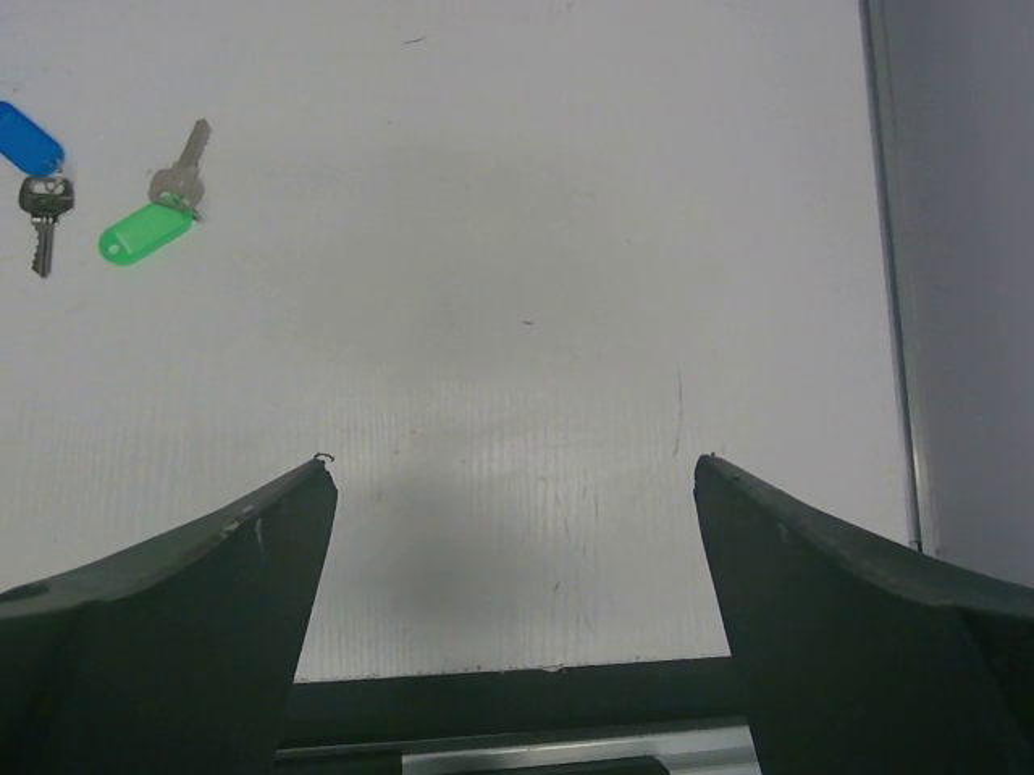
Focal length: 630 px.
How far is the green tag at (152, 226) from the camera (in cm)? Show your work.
True size ≈ 4.4 cm
Opposite edges: (103, 256), (179, 210)
Size in pixels = √((179 - 103)² + (256 - 210)²) = 89 px
Depth = focal length × true size / size in pixels = 630 × 4.4 / 89 = 31.1 cm
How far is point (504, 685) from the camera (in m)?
0.321
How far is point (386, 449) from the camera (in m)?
0.325
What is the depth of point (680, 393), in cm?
35.1
